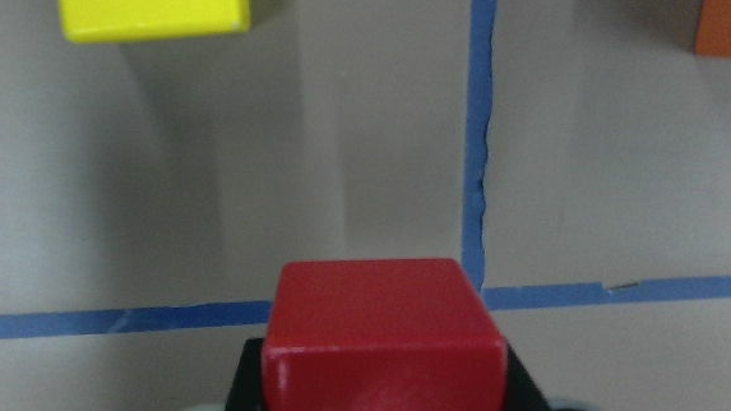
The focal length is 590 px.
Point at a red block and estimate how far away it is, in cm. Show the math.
Position in the image: (384, 368)
Edge pixels: (263, 359), (505, 359)
Apparent size = 505 − 263 = 242 px
Real size ≈ 5.0 cm
Distance = focal length × real size ÷ apparent size = 590 × 5.0 ÷ 242 = 12.2 cm
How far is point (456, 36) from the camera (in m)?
0.219
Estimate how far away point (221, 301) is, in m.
0.232
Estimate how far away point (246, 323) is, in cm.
23.4
